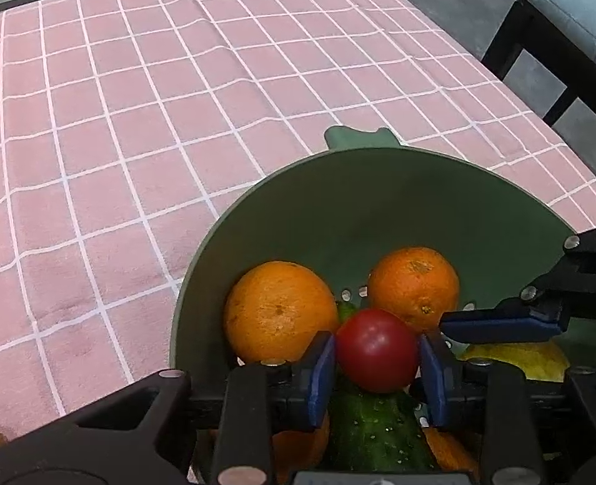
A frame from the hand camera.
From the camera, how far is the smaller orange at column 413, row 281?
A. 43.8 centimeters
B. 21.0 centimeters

B

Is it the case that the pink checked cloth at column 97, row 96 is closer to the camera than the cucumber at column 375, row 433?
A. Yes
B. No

B

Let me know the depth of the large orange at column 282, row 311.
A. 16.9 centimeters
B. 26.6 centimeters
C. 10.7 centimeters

A

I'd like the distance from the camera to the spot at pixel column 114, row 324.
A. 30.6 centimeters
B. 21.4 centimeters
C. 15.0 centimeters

B

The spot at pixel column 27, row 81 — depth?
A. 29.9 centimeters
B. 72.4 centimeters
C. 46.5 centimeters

A

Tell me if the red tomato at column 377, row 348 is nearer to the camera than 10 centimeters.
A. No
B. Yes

A

